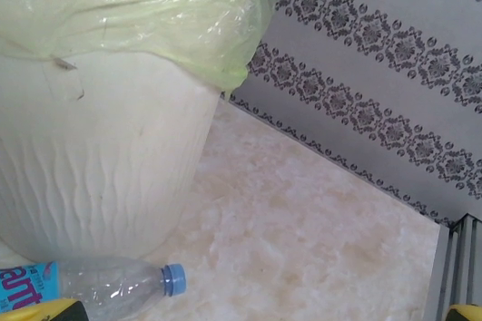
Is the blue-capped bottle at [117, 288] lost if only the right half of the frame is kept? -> Yes.
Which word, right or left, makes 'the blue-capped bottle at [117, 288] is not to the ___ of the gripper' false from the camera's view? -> Left.
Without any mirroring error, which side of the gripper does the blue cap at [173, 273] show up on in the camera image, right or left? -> Left.
